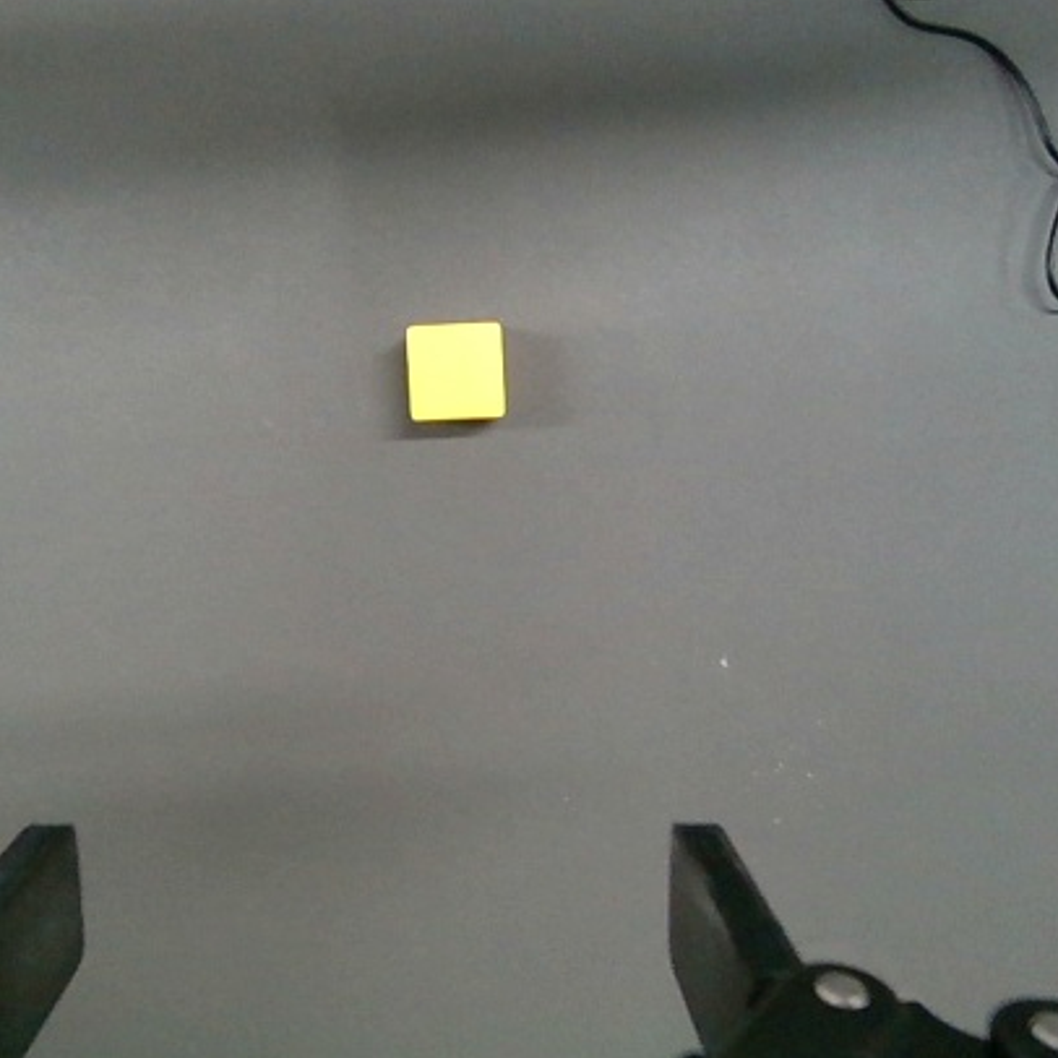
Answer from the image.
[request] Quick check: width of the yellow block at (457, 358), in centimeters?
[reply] My estimate is 4.9 centimeters.
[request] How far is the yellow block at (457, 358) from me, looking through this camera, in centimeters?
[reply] The yellow block at (457, 358) sits about 53.0 centimeters away.
